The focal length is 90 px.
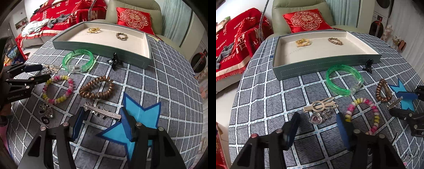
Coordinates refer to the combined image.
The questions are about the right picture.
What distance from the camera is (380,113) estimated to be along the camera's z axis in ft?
0.41

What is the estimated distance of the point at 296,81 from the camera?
0.551ft

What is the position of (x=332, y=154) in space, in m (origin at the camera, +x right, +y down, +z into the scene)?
(0.017, 0.090, 0.087)

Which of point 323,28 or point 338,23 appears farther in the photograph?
point 338,23

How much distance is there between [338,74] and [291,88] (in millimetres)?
99

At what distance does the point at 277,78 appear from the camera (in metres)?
0.16

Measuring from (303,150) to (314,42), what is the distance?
12.01 inches

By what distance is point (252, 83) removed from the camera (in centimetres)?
16.5

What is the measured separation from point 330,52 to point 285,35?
0.606ft

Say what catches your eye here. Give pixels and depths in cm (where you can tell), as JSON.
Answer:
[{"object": "beige hair clip", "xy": [320, 106], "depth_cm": 13.1}, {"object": "red blanket", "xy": [224, 41]}, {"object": "checked grey cloth", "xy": [274, 102], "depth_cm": 13.7}, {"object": "grey tray", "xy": [325, 65], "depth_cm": 17.7}, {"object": "red cushion", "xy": [307, 20], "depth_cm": 68.3}, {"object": "pink-yellow bead bracelet", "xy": [364, 114]}]

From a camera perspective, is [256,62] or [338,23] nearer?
[256,62]

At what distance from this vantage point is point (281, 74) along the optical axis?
0.512 ft

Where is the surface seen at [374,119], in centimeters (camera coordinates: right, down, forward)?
(9.3, 5.6, 11.8)

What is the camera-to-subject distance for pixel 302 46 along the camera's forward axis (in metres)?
0.26

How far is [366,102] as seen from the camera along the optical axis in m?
0.14

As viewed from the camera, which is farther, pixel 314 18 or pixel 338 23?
pixel 338 23

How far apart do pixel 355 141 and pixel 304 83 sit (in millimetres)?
129

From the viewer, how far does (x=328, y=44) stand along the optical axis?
277mm
